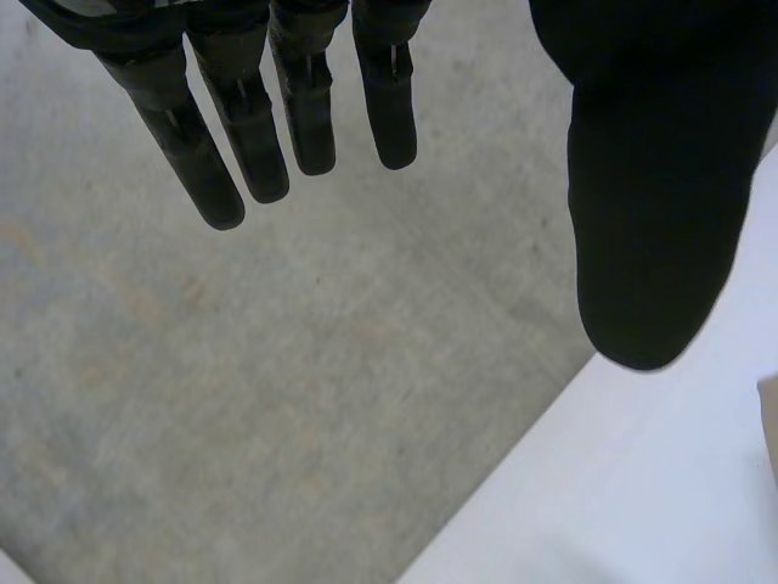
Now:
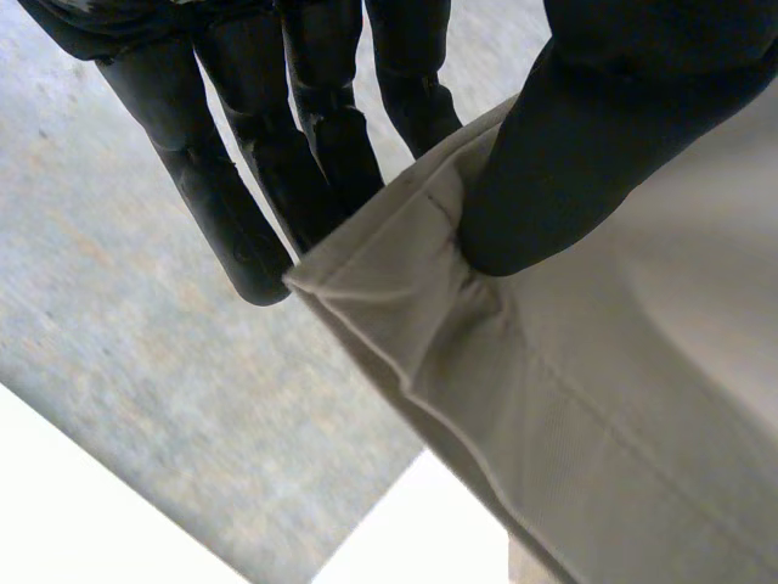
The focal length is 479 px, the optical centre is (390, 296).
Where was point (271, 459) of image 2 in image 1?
[229, 534]
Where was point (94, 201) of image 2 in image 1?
[29, 179]
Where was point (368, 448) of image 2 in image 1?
[364, 524]
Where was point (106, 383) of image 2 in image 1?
[12, 417]
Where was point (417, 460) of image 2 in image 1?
[430, 545]
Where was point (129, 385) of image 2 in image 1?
[44, 420]
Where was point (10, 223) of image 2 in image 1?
out of view
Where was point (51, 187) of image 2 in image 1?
out of view
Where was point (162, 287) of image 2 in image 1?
[104, 292]
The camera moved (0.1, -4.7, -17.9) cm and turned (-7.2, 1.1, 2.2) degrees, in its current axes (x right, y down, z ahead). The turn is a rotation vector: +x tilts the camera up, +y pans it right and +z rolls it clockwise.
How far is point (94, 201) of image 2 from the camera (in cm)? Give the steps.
Same point in image 1: (29, 179)
Lens distortion: small
Without the rotation = (29, 179) rotated by (7.2, -1.1, -2.2) degrees = (-6, 126)
Disparity in x = -6 − 94 = -100 px
Pixels from centre = -6 − 390 = -396 px
Depth = (focal length × move right − pixels from centre × move ahead) / disparity = (479 × 0.1 − (-396) × (-17.9)) / (-100) = (47.9 − 7088.4) / (-100) = -7040.5 / (-100) = 70.4 cm
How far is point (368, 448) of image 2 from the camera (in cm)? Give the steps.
Same point in image 1: (364, 524)
Lens distortion: small
Without the rotation = (364, 524) rotated by (7.2, -1.1, -2.2) degrees = (364, 455)
Disparity in y = 455 − 448 = 7 px, too small to triangulate
Estimated depth ≈ 76.4 cm
